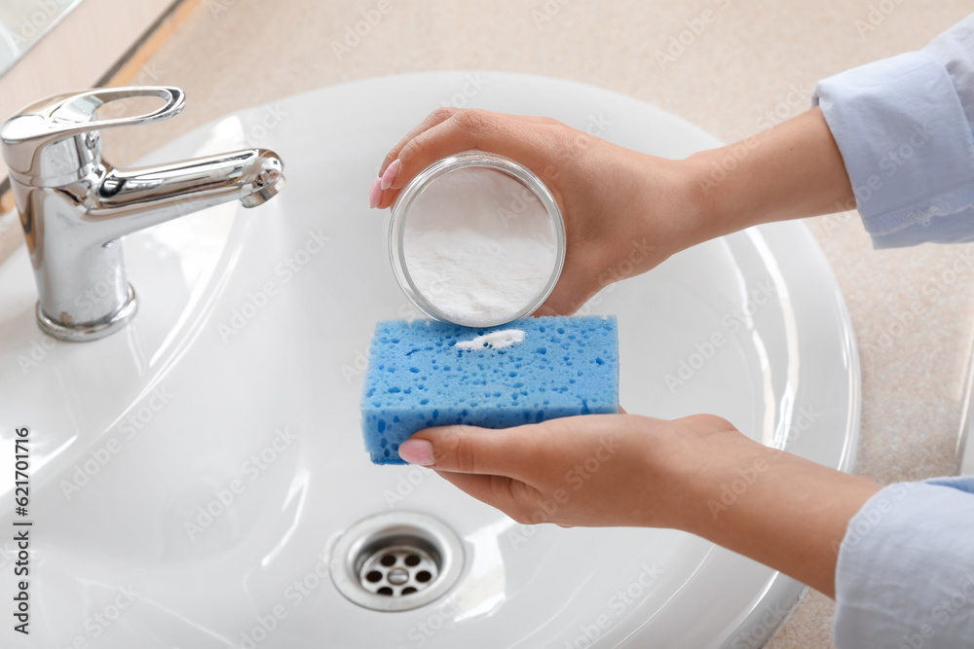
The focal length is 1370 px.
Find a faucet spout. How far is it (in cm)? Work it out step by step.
Pixel: (183, 190)
Opposite edges: (88, 211), (282, 166)
Size in pixels = sqrt((282 - 88)**2 + (211 - 166)**2) = 199 px
True size ~ 9.4 cm
Depth = focal length * true size / size in pixels = 1370 * 9.4 / 199 = 64.7 cm
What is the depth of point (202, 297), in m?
0.740
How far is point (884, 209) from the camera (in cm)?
69.6
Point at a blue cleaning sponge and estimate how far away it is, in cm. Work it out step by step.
Pixel: (484, 377)
Opposite edges: (363, 394), (617, 357)
Size in pixels = sqrt((617 - 363)**2 + (394 - 357)**2) = 257 px
True size ~ 12.0 cm
Depth = focal length * true size / size in pixels = 1370 * 12.0 / 257 = 64.0 cm
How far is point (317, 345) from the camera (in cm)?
79.6
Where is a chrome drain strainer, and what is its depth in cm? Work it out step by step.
Pixel: (396, 561)
Opposite edges: (330, 569), (463, 553)
Size in pixels = sqrt((463 - 330)**2 + (569 - 553)**2) = 134 px
True size ~ 7.2 cm
Depth = focal length * true size / size in pixels = 1370 * 7.2 / 134 = 73.6 cm
